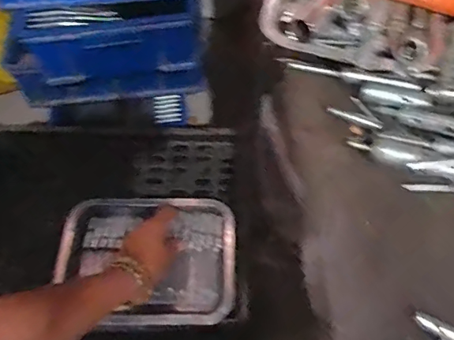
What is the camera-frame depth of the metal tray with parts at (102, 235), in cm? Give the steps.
Opposite edges: (54, 264), (235, 264)
Real span across the line of sight ≈ 27.9 cm
Span in the image = 235 - 54 = 181 px
Focal length ≈ 460 px
Depth = focal length · real span / span in the image = 460 · 27.9 / 181 = 70.9 cm
